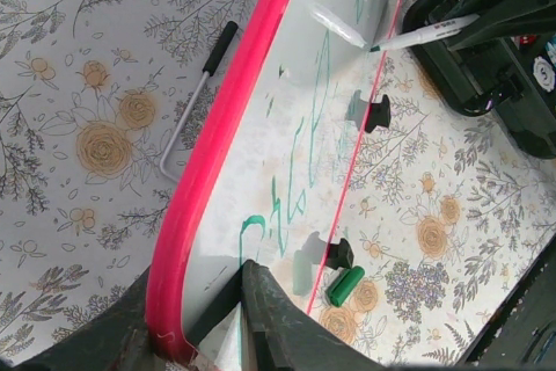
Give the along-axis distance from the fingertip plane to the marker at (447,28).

approx. 22.9 centimeters

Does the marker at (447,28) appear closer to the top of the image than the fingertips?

yes

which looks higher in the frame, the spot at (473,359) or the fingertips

the fingertips

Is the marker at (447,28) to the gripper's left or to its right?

right

